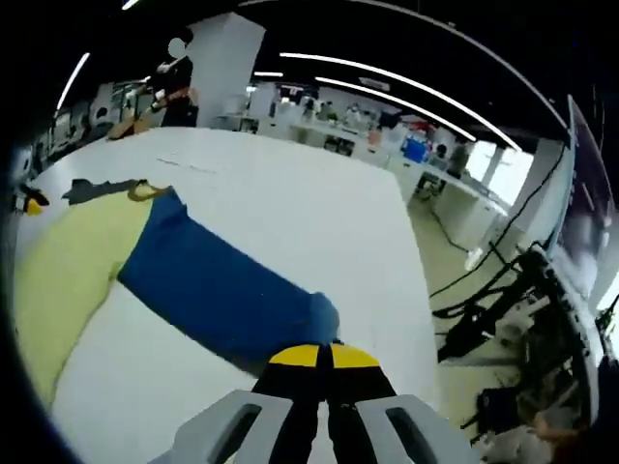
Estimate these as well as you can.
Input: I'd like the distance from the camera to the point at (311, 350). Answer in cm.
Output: 9.4 centimetres.
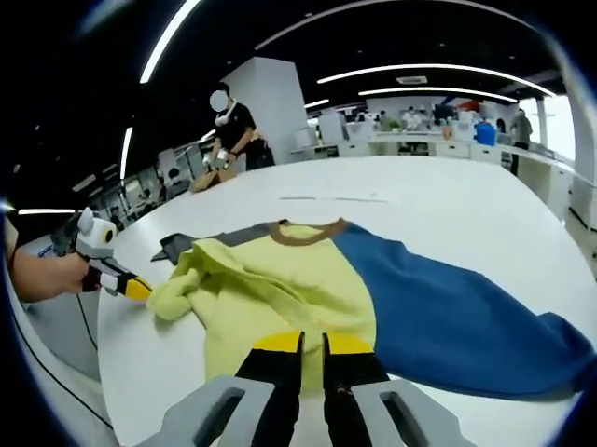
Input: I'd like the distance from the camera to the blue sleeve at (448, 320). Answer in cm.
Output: 12.7 centimetres.
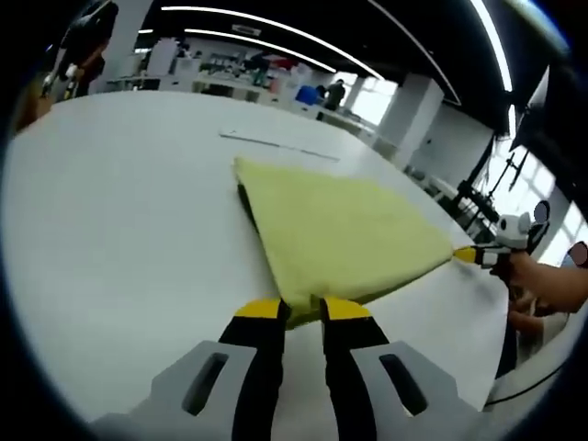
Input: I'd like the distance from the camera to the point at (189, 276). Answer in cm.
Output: 11.8 centimetres.
